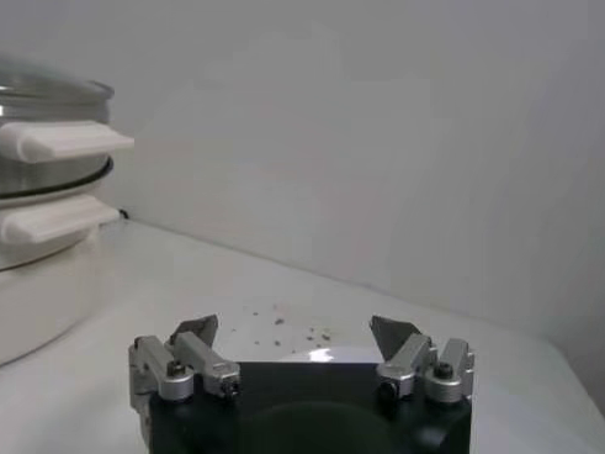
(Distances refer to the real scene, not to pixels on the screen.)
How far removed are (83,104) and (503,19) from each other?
0.449m

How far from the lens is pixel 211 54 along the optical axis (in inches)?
21.96

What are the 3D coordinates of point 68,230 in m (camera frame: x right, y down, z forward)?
(-0.170, 0.002, 0.280)

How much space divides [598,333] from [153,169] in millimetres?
662

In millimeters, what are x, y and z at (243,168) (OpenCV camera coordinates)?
(-88, -86, 590)

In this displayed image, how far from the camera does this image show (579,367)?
55.6 centimetres

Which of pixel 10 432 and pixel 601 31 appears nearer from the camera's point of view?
pixel 10 432

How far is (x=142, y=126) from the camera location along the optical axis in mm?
612

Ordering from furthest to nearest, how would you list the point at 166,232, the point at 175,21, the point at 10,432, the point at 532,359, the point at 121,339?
the point at 166,232 → the point at 175,21 → the point at 532,359 → the point at 121,339 → the point at 10,432

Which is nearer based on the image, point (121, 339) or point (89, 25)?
point (121, 339)

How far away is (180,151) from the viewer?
607 millimetres

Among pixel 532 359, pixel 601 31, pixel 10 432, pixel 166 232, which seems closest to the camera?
pixel 10 432

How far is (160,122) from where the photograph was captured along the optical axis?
1.976 ft

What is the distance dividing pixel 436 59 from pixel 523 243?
0.831 feet

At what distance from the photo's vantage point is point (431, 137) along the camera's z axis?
0.518 metres

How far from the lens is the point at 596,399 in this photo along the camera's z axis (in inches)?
22.08

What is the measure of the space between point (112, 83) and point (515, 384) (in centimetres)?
67.5

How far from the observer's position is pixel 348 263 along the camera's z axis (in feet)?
1.946

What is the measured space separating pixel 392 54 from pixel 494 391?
1.303 feet

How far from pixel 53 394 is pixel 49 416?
2.2 cm

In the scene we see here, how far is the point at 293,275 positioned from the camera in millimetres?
586

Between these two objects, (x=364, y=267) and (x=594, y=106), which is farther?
(x=364, y=267)

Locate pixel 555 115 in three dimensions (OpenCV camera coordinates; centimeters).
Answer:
(28.9, -12.8, 48.0)
